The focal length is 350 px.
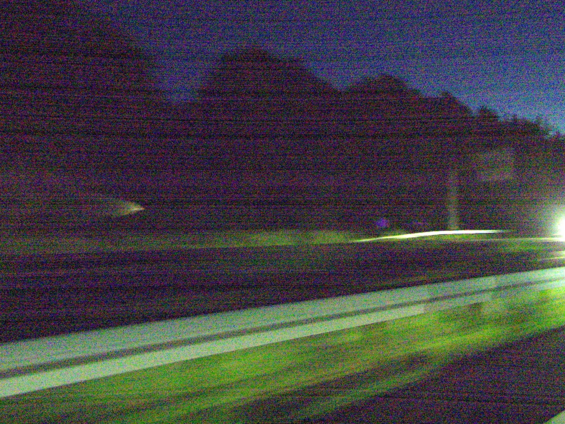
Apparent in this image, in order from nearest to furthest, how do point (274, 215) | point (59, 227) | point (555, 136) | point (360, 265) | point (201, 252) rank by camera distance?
point (360, 265), point (201, 252), point (59, 227), point (274, 215), point (555, 136)

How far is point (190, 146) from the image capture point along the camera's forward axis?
25758 millimetres

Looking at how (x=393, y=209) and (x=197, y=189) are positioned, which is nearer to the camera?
(x=197, y=189)

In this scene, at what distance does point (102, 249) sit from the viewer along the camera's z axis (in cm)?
1911

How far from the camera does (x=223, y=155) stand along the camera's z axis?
1169 inches

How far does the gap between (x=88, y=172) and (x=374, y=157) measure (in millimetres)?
29525

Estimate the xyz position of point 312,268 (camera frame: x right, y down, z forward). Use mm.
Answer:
(379, 688, 4404)

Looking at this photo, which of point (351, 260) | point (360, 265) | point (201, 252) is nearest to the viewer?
point (351, 260)

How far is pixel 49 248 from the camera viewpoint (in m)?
18.0

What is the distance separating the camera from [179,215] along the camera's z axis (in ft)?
85.6

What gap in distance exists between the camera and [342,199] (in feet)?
111

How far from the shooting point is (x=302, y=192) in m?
31.8

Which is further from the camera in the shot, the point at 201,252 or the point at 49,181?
the point at 49,181

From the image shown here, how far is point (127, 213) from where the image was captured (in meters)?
24.1

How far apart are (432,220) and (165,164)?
96.6ft

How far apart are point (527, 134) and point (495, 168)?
2896 centimetres

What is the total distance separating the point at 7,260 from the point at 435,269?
15.4 meters

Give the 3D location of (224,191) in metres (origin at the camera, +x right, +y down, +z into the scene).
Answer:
(-4.80, -1.63, 28.57)

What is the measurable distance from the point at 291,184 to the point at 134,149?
44.8ft

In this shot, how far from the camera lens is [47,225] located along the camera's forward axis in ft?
68.3

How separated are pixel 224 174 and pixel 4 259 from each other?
16378mm

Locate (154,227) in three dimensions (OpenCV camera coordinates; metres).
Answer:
(-8.80, 1.01, 23.94)

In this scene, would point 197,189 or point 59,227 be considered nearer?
point 59,227
